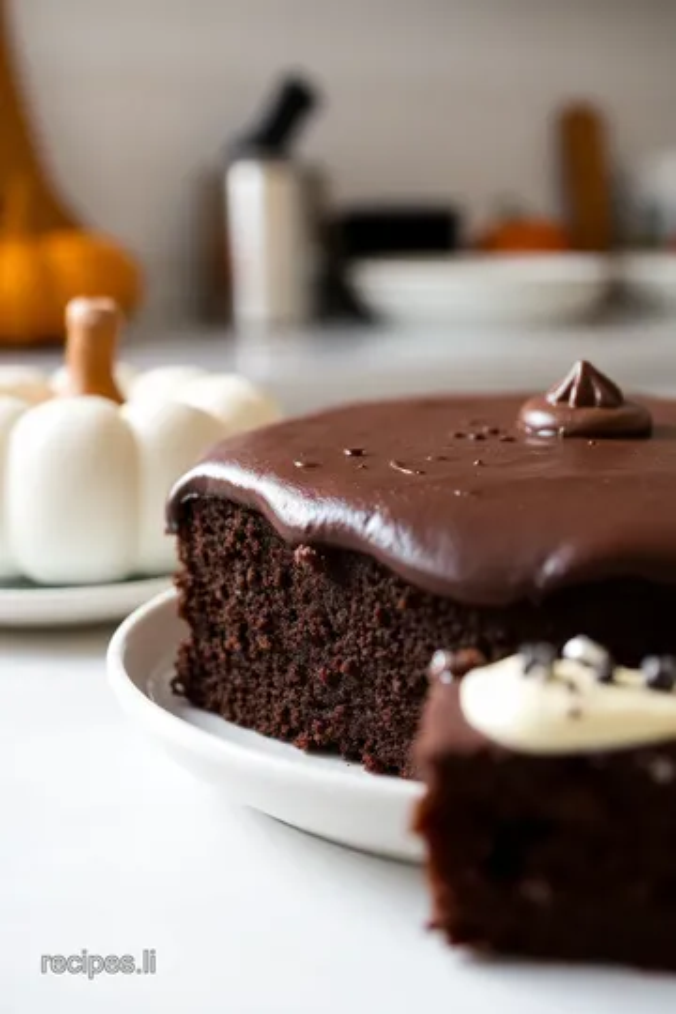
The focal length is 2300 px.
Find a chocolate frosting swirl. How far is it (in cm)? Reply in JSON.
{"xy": [584, 408], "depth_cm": 78.6}
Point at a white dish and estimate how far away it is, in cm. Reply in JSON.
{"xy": [254, 753], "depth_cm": 65.0}
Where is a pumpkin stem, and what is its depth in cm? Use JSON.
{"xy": [92, 348], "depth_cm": 91.0}
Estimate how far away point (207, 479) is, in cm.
77.0
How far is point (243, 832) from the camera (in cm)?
67.6
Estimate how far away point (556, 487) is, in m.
0.69
